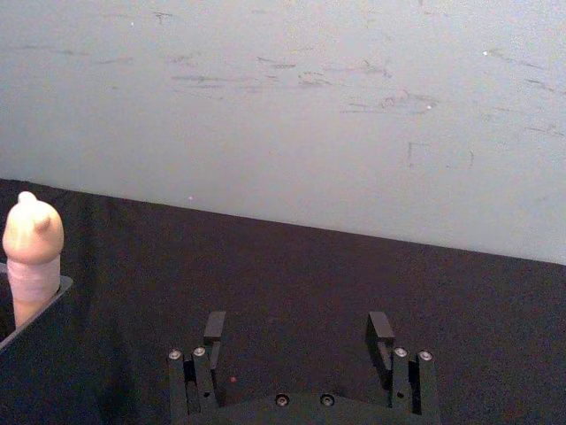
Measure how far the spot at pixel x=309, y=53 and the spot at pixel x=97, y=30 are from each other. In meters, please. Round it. ~0.23 meters
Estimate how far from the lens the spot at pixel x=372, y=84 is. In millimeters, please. ~343 millimeters
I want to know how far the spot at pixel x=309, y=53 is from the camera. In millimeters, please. ~341 millimeters
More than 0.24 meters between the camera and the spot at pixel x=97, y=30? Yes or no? Yes
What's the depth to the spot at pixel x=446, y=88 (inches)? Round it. ~13 inches
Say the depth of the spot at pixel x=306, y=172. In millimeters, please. ~400 millimeters
